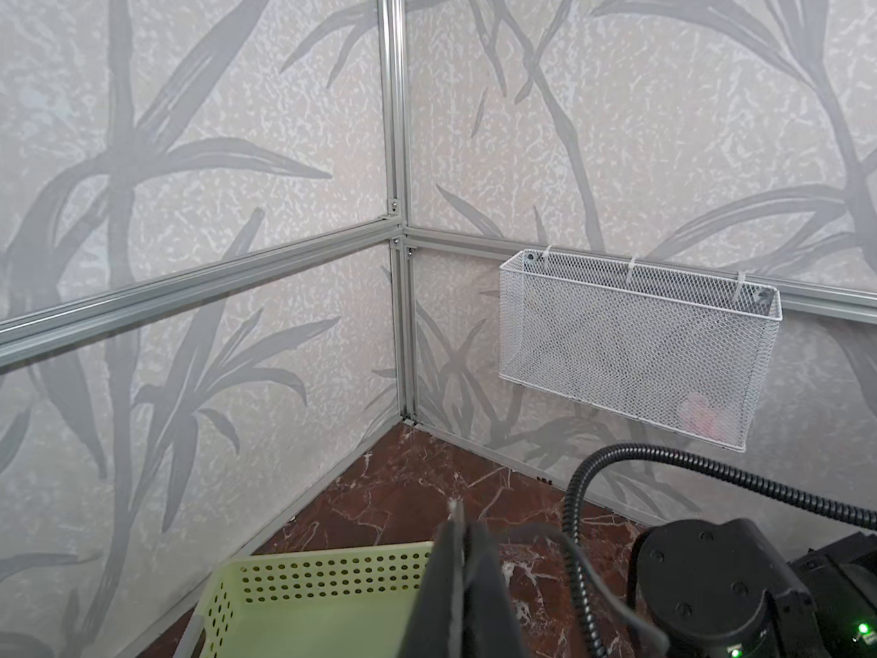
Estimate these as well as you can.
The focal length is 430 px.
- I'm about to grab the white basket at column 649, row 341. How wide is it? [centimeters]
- 20.2 cm
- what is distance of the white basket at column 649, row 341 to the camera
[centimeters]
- 58.5 cm
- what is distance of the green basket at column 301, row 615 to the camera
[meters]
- 0.543 m
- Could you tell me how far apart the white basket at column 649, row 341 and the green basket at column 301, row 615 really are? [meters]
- 0.556 m
